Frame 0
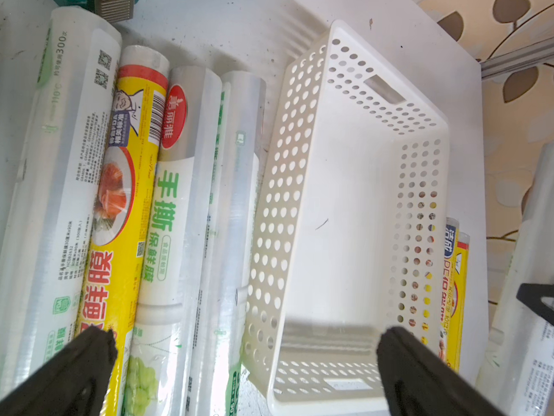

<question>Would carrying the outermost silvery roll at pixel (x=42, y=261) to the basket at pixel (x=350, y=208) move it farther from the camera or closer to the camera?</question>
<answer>farther</answer>
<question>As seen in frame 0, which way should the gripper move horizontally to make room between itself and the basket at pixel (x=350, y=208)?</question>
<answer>left</answer>
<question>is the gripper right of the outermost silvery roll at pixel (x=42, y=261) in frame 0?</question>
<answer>yes</answer>
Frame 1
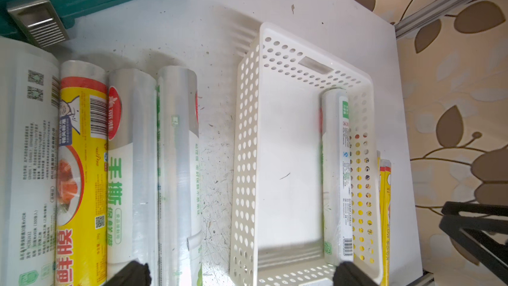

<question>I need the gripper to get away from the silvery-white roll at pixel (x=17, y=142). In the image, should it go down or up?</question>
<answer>down</answer>
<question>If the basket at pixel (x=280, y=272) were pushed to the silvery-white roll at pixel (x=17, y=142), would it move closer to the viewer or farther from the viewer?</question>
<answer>closer</answer>
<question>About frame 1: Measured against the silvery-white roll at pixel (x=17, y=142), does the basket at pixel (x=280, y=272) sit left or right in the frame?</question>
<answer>right</answer>
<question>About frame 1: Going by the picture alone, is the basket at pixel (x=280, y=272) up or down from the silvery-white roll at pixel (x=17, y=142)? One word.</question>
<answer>down</answer>
